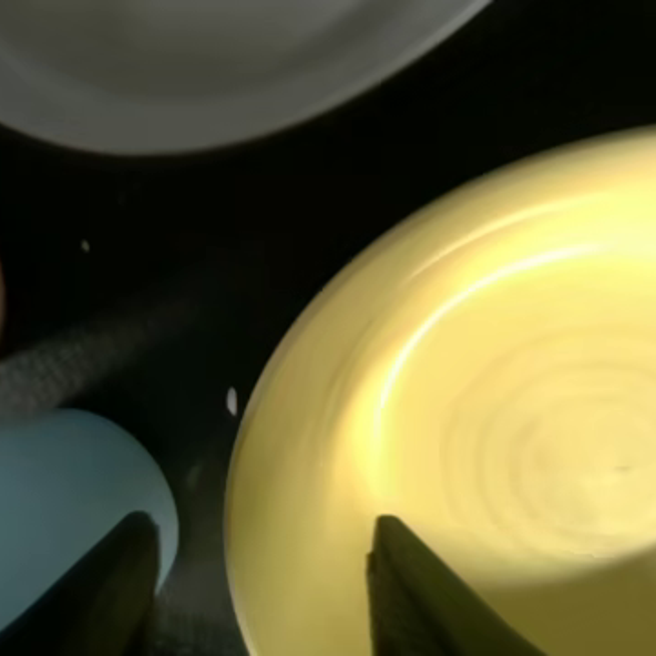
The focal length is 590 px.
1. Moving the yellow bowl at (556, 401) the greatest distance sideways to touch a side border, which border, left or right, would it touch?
Left
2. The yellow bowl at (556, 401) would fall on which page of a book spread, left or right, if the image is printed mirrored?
Left
